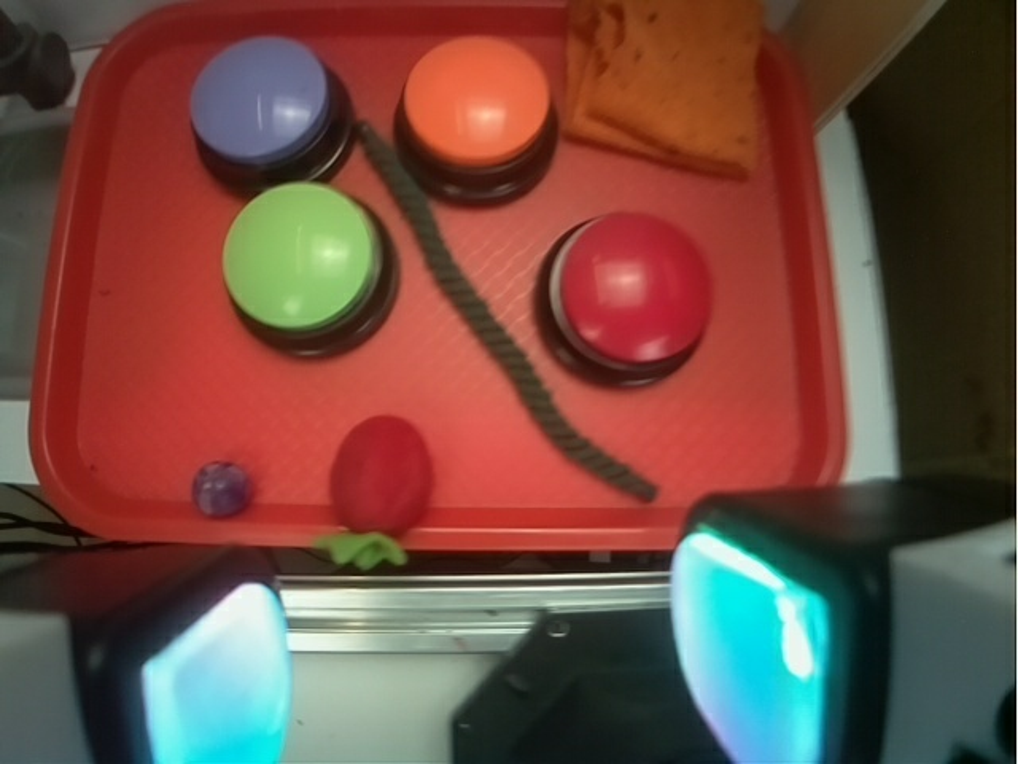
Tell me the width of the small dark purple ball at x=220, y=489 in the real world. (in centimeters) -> 2.6 centimeters
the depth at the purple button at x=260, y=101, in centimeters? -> 25.3 centimeters
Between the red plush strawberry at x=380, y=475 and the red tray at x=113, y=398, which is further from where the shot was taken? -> The red tray
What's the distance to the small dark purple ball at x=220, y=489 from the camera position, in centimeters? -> 23.3 centimeters
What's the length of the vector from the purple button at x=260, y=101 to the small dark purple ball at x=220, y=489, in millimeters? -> 190 millimeters
